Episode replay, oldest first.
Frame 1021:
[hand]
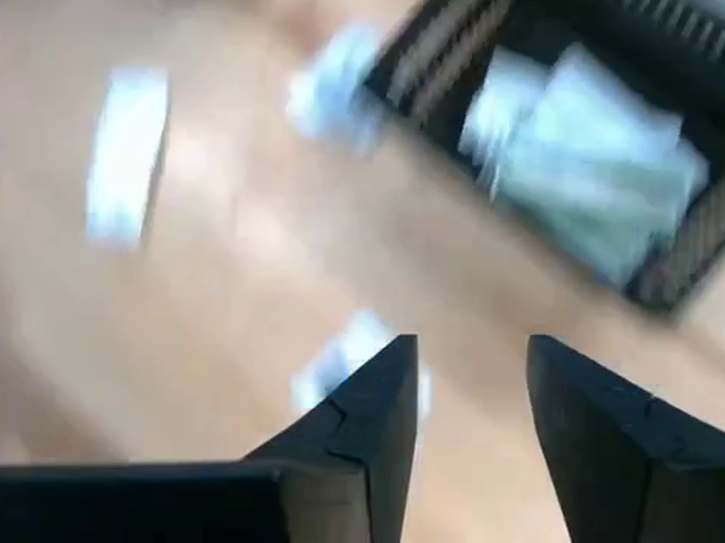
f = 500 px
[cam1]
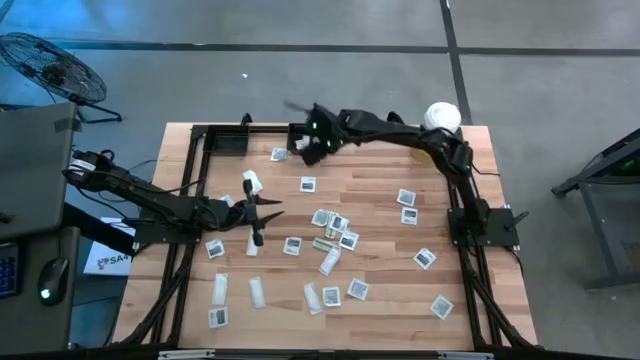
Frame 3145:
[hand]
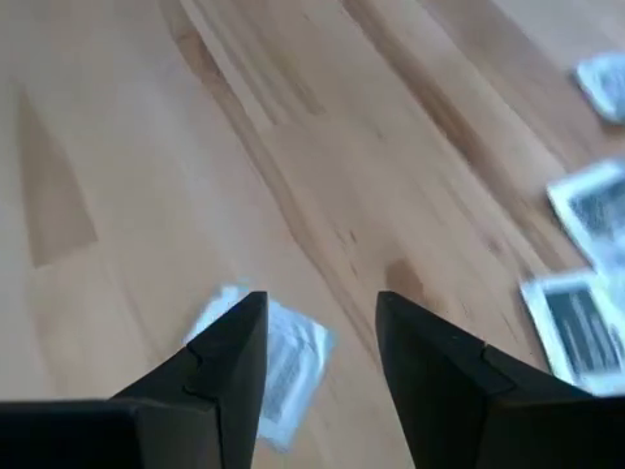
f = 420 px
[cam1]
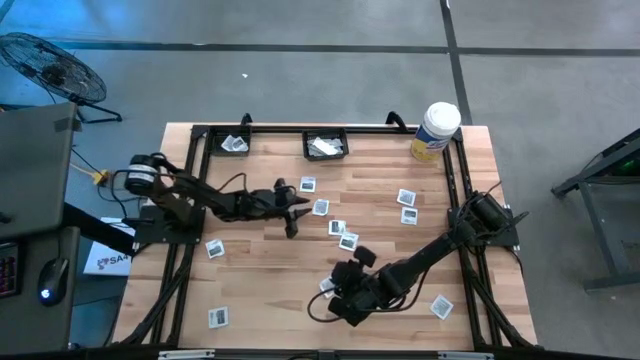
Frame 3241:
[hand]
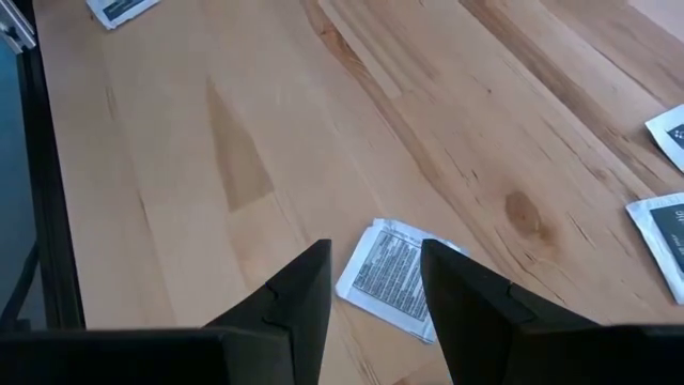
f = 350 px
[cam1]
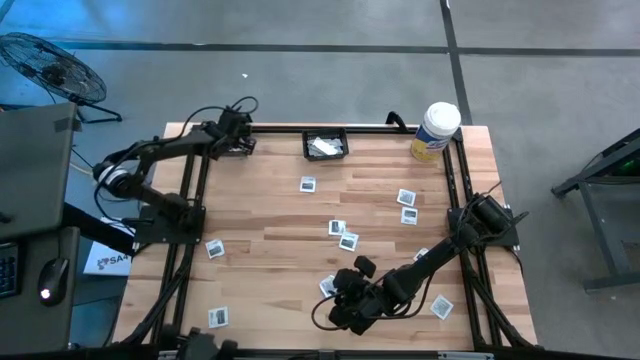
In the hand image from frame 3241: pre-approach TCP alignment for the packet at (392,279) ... Right by 1.3 centimetres and down by 5.1 centimetres.
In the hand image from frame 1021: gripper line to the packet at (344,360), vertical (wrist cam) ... Down by 7.0 centimetres.
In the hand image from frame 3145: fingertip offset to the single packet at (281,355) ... Left by 1.3 centimetres, down by 5.4 centimetres and forward by 5.3 centimetres.
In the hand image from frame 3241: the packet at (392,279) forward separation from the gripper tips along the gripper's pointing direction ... 5.9 centimetres.
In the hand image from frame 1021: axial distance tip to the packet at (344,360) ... 11.3 centimetres.
